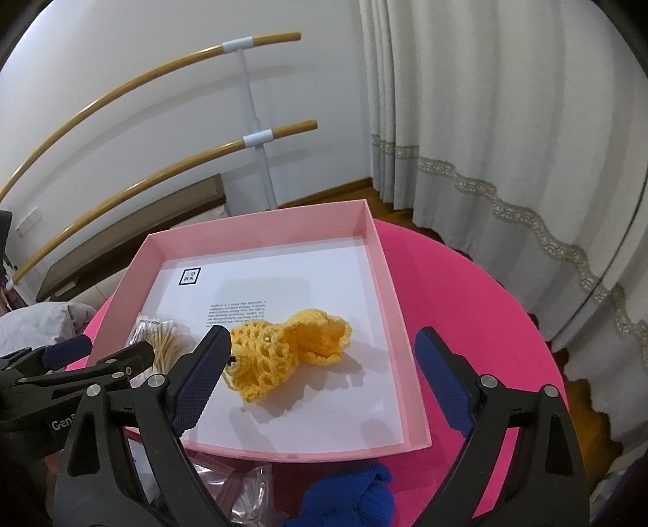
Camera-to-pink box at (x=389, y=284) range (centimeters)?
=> 19.0
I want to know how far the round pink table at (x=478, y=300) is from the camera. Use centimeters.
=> 20.6
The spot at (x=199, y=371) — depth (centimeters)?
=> 7.9
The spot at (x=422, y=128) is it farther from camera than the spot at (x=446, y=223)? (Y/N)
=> N
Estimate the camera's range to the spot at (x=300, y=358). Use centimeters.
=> 18.4
